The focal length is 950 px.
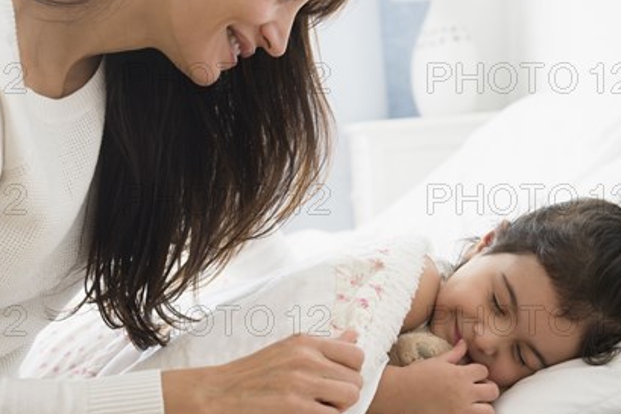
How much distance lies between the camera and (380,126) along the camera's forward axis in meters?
2.93

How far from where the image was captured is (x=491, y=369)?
1.20m

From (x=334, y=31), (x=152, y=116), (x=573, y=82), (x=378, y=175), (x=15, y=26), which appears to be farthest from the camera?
(x=334, y=31)

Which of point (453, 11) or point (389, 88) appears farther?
point (389, 88)

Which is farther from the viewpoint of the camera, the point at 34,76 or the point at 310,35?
the point at 310,35

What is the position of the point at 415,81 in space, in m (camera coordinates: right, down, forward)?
(0.35, -0.42, 3.18)

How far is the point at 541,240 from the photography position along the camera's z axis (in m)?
1.24

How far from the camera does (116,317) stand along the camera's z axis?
4.05 feet

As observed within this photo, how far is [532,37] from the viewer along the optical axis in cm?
317

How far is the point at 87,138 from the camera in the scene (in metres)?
1.11

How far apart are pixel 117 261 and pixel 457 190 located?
3.35 feet

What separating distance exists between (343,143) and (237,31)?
2607 millimetres

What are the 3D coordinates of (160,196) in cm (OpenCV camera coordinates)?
(-19, -1, 122)

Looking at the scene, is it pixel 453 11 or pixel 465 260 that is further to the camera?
pixel 453 11

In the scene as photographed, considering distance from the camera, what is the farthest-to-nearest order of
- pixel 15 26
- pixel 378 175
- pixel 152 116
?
pixel 378 175 > pixel 152 116 > pixel 15 26

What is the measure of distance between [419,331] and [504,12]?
2459 millimetres

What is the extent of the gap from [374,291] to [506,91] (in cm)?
243

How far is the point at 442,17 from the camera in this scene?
10.1 ft

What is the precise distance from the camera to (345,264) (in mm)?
1169

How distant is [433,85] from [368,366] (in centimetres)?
216

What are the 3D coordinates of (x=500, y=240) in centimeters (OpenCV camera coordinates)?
(26, 5, 131)

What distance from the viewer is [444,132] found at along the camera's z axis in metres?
2.96

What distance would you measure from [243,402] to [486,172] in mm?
1209
